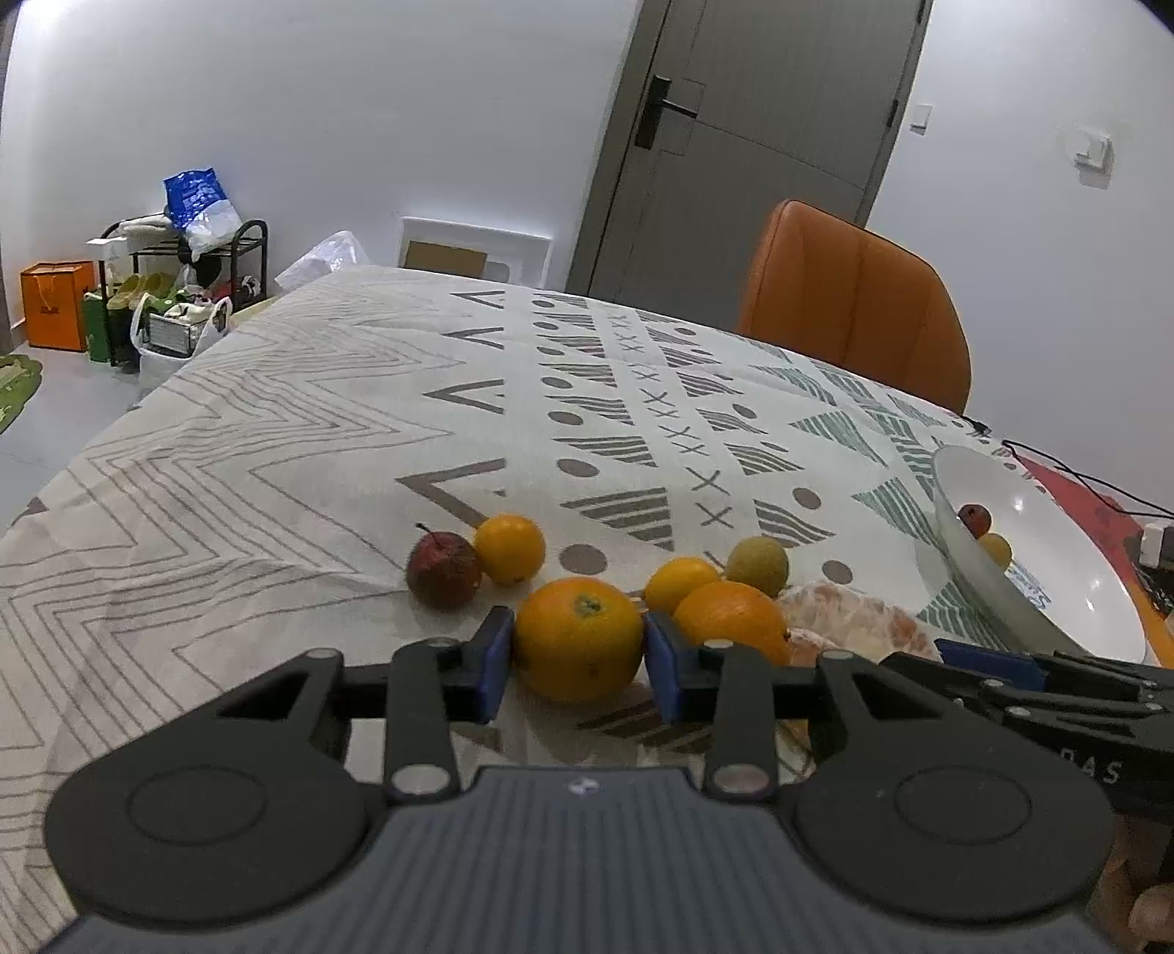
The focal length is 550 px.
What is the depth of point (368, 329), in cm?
32.3
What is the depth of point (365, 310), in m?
0.348
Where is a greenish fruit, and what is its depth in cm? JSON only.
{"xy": [760, 566], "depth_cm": 20.0}
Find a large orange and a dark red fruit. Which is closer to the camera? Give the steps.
Large orange: at (580, 637), depth: about 13.1 cm
Dark red fruit: at (442, 569), depth: about 16.4 cm
Comparison: 13.1 < 16.4
Closer to the camera: large orange
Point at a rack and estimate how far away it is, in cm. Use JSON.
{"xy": [262, 229], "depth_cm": 134.6}
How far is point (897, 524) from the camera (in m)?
0.283
